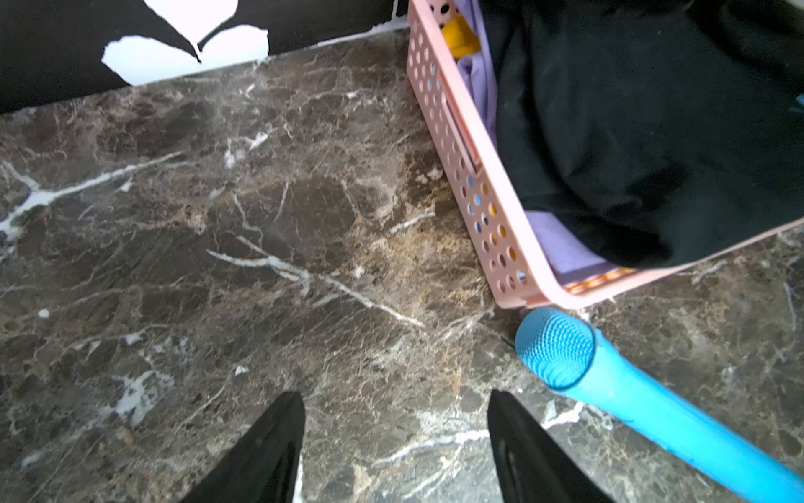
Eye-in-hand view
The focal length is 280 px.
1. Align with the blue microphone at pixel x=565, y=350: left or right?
Right, that's it.
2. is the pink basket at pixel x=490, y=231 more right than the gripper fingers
yes
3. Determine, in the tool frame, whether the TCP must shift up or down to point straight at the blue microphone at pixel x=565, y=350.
Move down.
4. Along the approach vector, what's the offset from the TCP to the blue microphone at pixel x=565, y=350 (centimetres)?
Around 6.4 cm forward.
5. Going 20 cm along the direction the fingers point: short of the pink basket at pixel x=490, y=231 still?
no
